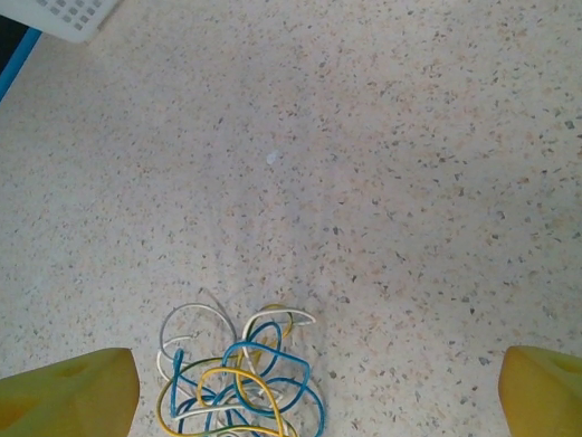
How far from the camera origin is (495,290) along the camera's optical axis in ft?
0.61

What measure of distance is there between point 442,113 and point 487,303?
4.00 inches

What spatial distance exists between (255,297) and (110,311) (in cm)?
12.6

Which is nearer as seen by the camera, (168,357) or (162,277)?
(168,357)

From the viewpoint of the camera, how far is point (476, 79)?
0.22 m

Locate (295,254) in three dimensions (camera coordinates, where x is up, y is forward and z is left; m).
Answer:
(-0.020, 0.248, -0.003)

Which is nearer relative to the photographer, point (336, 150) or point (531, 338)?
point (531, 338)

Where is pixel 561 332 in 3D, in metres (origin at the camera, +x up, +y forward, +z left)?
(-0.046, 0.169, -0.108)

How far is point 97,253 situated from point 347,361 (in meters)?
0.23

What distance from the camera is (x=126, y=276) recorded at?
0.32 metres

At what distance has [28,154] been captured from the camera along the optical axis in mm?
465

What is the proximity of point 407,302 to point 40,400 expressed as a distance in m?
0.16

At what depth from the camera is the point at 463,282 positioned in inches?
7.70

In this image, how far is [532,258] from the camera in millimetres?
183

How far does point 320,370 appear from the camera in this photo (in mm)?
219

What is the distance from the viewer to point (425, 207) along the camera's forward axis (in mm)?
217

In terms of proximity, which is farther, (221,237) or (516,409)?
(221,237)
